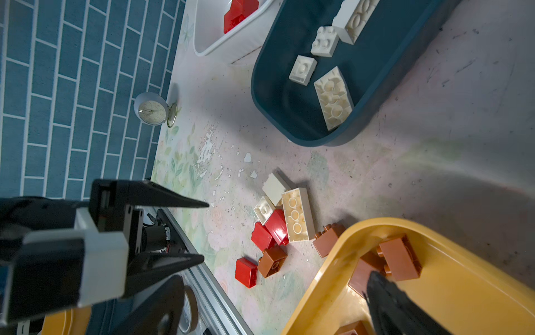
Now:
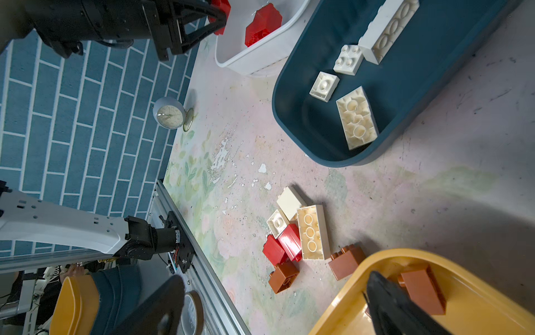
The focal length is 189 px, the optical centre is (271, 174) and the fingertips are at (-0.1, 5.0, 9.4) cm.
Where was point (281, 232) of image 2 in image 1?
[268, 218]
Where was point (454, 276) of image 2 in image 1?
[429, 243]
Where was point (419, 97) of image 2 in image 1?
[386, 70]
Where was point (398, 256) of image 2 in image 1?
[375, 225]
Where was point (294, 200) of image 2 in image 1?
[278, 185]
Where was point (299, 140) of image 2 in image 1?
[278, 123]
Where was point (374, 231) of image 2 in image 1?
[355, 208]
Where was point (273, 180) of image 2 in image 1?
[258, 168]
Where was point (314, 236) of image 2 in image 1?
[298, 218]
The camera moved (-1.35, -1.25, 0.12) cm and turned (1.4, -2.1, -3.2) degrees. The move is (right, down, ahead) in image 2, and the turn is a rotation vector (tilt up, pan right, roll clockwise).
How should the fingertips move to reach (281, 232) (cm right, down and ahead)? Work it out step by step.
In image 1: (268, 218)
Lens distortion: small, but non-square pixels can throw off triangulation
Estimated depth ≈ 29.0 cm
Right of the camera ≈ 1.4 cm
Down from the camera ≈ 8.3 cm
Offset = (right, down, depth) - fingertips = (1.4, 8.3, 29.0) - (-0.1, 5.0, 9.4) = (1.5, 3.3, 19.6) cm
Between the fingers? no
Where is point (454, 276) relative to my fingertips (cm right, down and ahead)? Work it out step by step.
In image 1: (429, 243)
Lens distortion: small
Corrected for the turn = (429, 243) rotated by (-1.4, 2.1, 3.2) degrees = (438, 260)
Shift in x = 438 - 454 = -16 px
Pixels from centre = 438 - 271 = 167 px
Depth = (focal length · move right - pixels from centre · move ahead) / shift = (189 · (-1.35) - 167 · 0.12) / (-16) = (-255.15 - 20.04) / (-16) = -275.19 / (-16) = 17.2 cm
Right of the camera ≈ 16.8 cm
Down from the camera ≈ 8.7 cm
Offset = (right, down, depth) - fingertips = (16.8, 8.7, 17.2) - (-0.1, 5.0, 9.4) = (16.9, 3.7, 7.8) cm
Between the fingers? no
